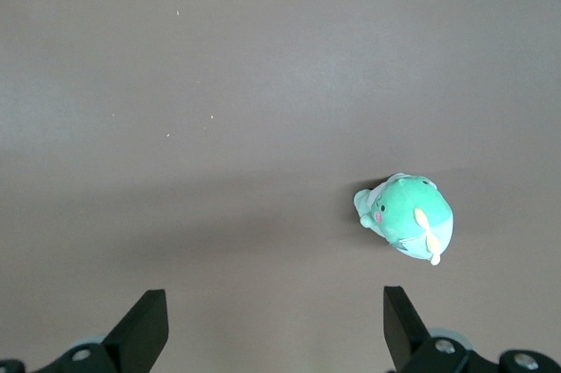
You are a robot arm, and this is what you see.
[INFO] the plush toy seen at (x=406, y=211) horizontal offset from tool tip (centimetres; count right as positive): 14.9
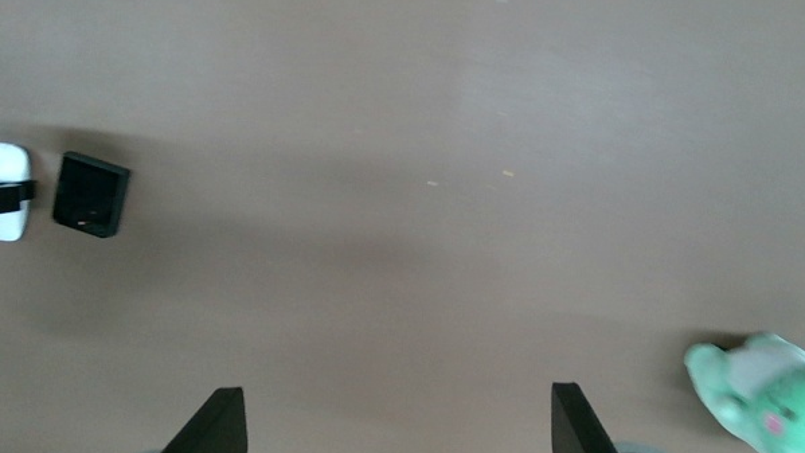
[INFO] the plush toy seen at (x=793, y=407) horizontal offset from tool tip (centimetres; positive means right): 30.1
